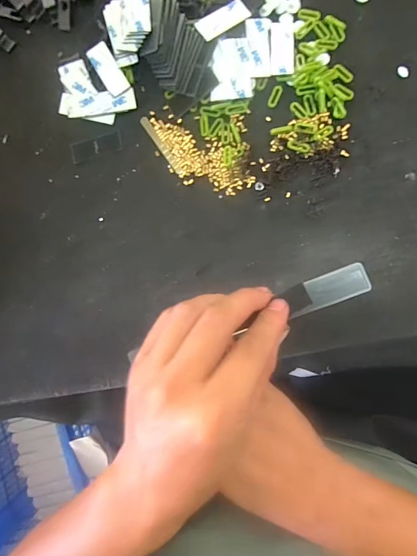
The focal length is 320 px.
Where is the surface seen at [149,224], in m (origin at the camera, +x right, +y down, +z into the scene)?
(-0.057, -0.051, 0.303)

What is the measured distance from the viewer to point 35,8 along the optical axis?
0.308 m

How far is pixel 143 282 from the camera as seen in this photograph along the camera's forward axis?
304 millimetres

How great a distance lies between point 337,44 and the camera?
0.915ft

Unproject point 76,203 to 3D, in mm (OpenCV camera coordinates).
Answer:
(-129, -74, 312)

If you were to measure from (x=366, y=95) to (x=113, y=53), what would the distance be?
0.231 m

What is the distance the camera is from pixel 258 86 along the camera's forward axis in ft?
0.944

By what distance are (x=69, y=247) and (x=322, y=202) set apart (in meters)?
0.243

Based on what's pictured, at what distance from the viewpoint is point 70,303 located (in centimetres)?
31.5

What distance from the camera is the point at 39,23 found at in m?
0.312

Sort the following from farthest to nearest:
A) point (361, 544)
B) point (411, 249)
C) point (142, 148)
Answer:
1. point (142, 148)
2. point (411, 249)
3. point (361, 544)

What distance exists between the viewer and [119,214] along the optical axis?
1.008 feet

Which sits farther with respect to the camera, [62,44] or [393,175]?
[62,44]

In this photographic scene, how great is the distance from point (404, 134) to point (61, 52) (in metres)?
0.329

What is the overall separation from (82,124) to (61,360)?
229 mm

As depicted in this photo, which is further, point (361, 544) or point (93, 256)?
point (93, 256)

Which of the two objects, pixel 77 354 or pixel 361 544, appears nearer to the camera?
pixel 361 544

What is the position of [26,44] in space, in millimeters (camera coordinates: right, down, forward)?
(-180, -232, 315)

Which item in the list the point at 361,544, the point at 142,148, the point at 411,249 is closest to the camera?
the point at 361,544

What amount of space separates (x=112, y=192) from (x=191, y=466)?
0.806ft

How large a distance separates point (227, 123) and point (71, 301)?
0.226m

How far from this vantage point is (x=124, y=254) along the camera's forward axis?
30.7cm

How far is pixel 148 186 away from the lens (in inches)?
11.88
